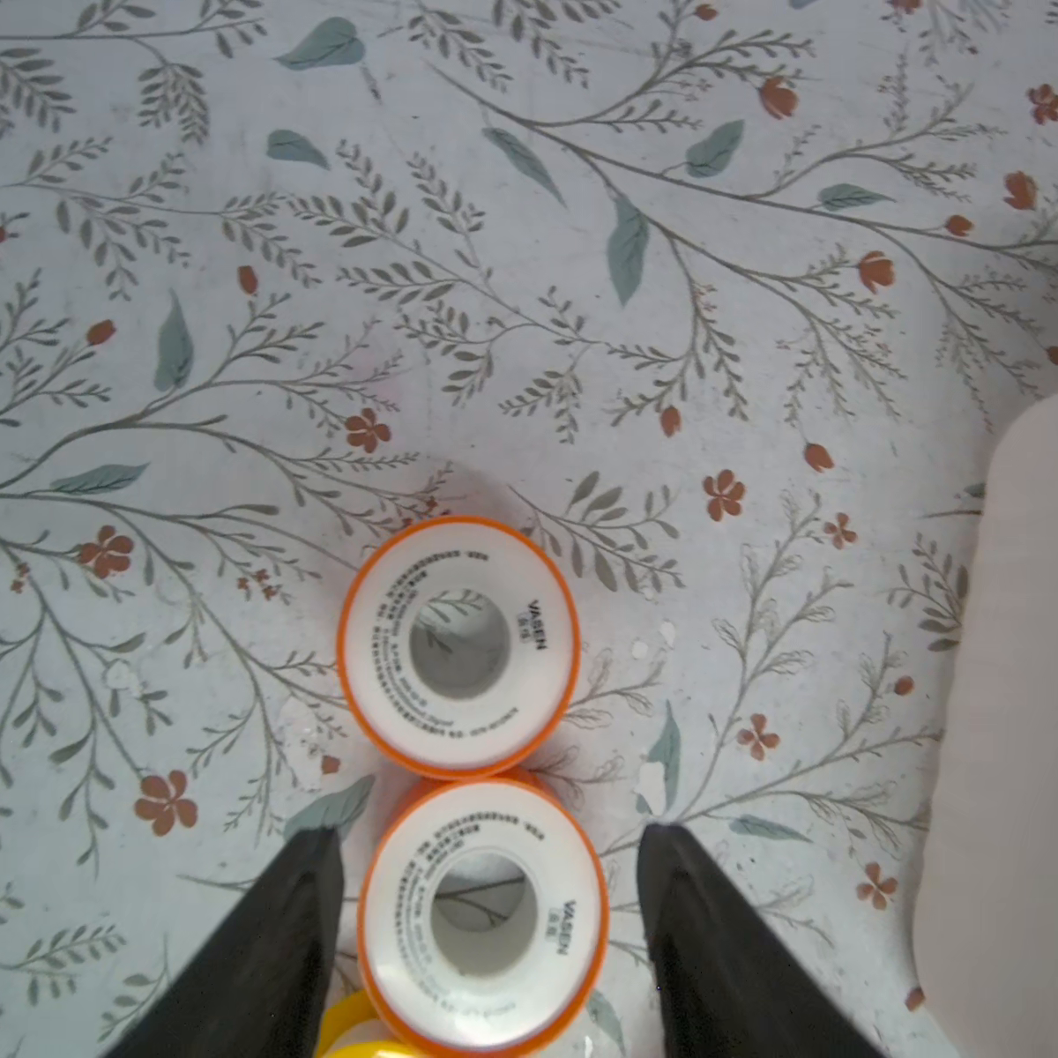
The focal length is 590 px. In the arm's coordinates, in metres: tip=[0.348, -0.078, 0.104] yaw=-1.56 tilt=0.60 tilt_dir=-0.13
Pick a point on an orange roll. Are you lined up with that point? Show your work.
Orange roll: at (483, 915)
Spot straight below the gripper: (482, 746)
Error right in the picture ≈ 0.002 m
Error up in the picture ≈ -0.053 m
Picture right, in the arm's axes = (cos(yaw), sin(yaw)) = (cos(-1.56), sin(-1.56)) = (0.011, -1.000)
Picture up, in the arm's axes = (-sin(yaw), cos(yaw)) = (1.000, 0.011)
Move = error right * picture right + error up * picture up = 0.002 * (0.011, -1.000) + (-0.053) * (1.000, 0.011) = (-0.053, -0.003) m
Goal = tip + move = (0.348, -0.078) + (-0.053, -0.003) = (0.295, -0.081) m
Length of the move = sqrt((-0.053)^2 + (-0.003)^2) = 0.053 m
Lined up (within 0.02 m)? 0.053 >= 0.02, so no
